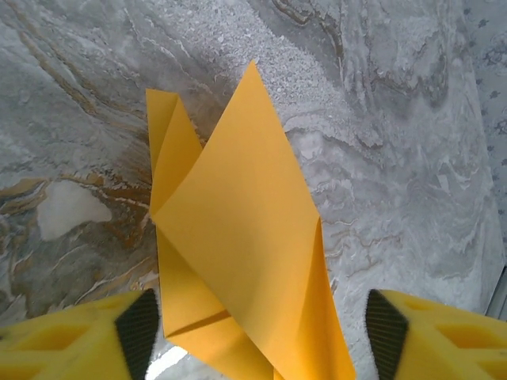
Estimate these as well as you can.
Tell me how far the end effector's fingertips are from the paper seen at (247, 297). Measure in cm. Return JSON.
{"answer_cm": 1}
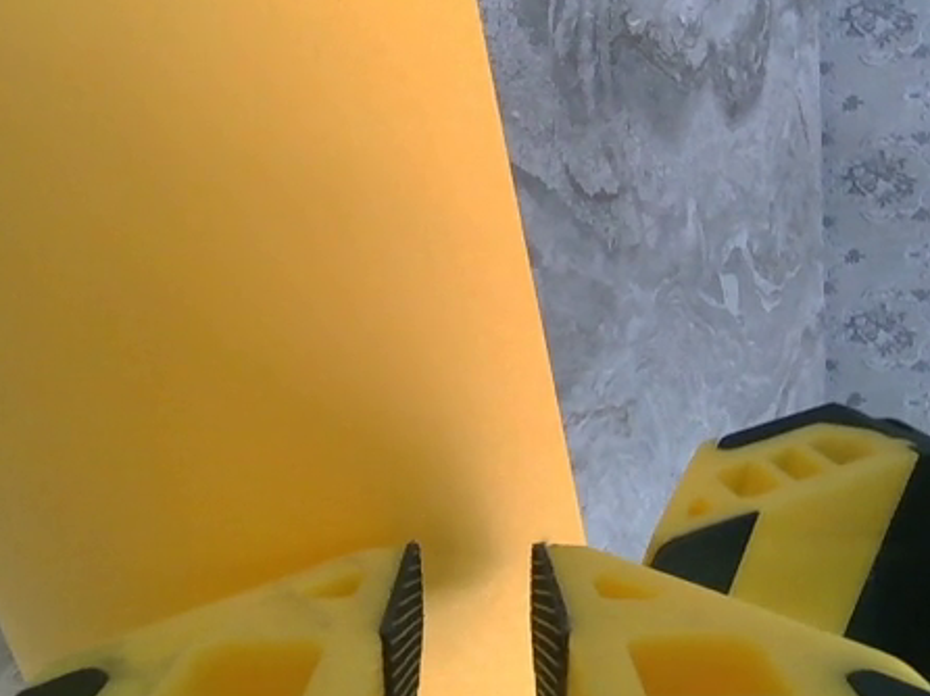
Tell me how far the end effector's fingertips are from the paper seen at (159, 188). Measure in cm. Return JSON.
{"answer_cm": 6}
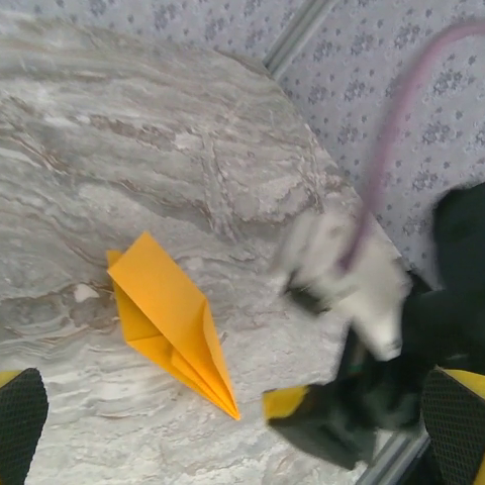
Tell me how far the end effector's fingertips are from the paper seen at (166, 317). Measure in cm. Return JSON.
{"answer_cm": 28}
